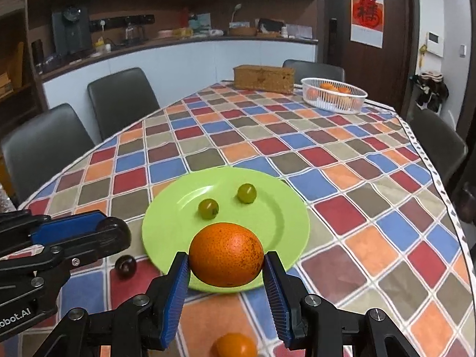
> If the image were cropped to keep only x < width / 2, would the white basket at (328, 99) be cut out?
Yes
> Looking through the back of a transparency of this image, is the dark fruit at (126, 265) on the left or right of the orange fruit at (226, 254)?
Right
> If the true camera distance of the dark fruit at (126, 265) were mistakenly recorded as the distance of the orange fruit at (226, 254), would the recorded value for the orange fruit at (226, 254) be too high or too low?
Too high
